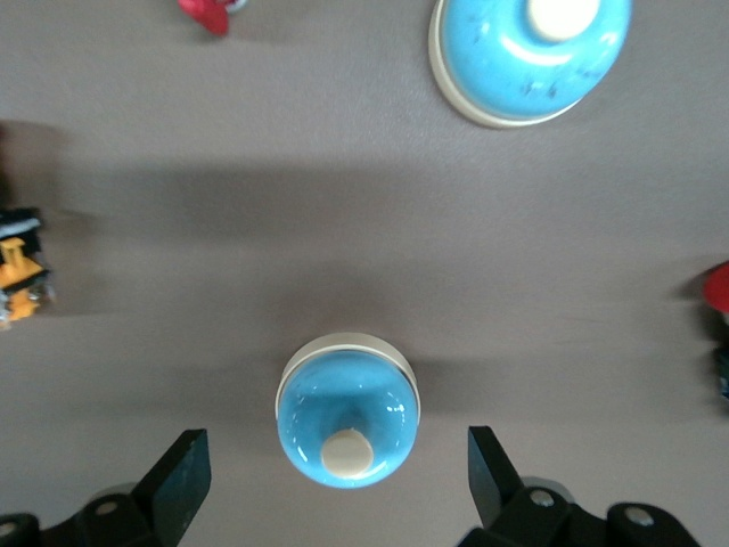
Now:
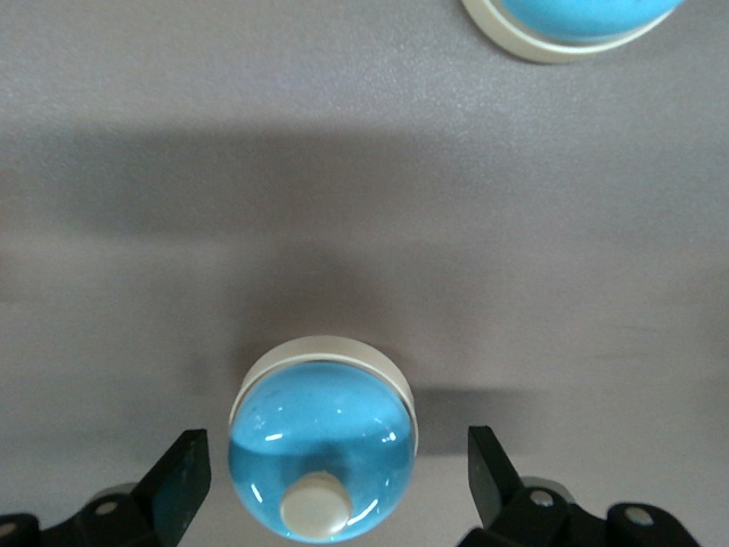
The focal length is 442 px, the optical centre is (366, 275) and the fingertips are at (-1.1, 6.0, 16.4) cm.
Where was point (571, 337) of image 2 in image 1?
[534, 328]
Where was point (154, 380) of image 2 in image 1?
[211, 366]
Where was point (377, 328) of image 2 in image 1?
[386, 325]
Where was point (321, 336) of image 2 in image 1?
[344, 332]
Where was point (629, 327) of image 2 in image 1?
[579, 319]
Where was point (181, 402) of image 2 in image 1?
[234, 385]
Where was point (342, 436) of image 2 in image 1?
[364, 404]
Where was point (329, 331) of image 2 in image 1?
[350, 328]
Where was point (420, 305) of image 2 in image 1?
[418, 307]
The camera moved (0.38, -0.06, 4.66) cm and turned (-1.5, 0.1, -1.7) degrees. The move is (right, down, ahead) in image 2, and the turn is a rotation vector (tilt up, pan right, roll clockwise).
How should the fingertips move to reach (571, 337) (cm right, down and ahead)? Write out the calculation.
Match in image 1: (534, 328)
Lens distortion: small
With the camera's turn undone = (534, 328) rotated by (1.5, -0.1, 1.7) degrees = (531, 321)
Disparity in x = 531 - 571 = -40 px
Pixels from centre = 531 - 366 = 165 px
Depth = (focal length * move right - pixels from centre * move ahead) / disparity = (442 * 0.38 - 165 * 4.66) / (-40) = (167.96 - 768.9) / (-40) = -600.94 / (-40) = 15.0 cm
Right of the camera = (x - centre x) * depth / focal length = (571 - 366) * 15.0 / 442 = 7.0 cm
Down from the camera = (y - centre y) * depth / focal length = (337 - 275) * 15.0 / 442 = 2.1 cm
From the fingertips = (right, down, depth) - fingertips = (7.0, 2.1, 15.0) - (-1.1, 6.0, 16.4) = (8.1, -3.9, -1.4) cm
Is that point where the fingertips would close? no
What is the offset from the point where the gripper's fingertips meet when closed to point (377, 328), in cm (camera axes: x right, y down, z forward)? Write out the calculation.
Match in image 1: (386, 325)
Lens distortion: small
With the camera's turn undone = (386, 325) rotated by (1.5, -0.1, 1.7) degrees = (384, 314)
Disparity in y = 314 - 328 = -14 px
Pixels from centre = 314 - 275 = 39 px
Depth = (focal length * move down - pixels from centre * move ahead) / disparity = (442 * (-0.06) - 39 * 4.66) / (-14) = (-26.52 - 181.74) / (-14) = -208.26 / (-14) = 14.9 cm
Right of the camera = (x - centre x) * depth / focal length = (377 - 366) * 14.9 / 442 = 0.4 cm
Down from the camera = (y - centre y) * depth / focal length = (328 - 275) * 14.9 / 442 = 1.8 cm
From the fingertips = (right, down, depth) - fingertips = (0.4, 1.8, 14.9) - (-1.1, 6.0, 16.4) = (1.5, -4.2, -1.5) cm
Is that point where the fingertips would close? no
